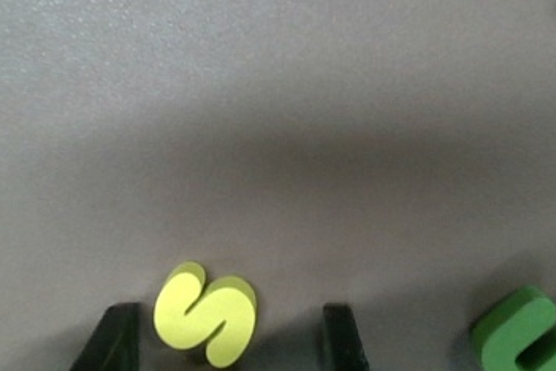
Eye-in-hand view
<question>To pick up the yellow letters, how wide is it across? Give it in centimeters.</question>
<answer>~2.5 centimetres</answer>
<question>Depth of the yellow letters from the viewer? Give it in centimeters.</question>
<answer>~14.8 centimetres</answer>
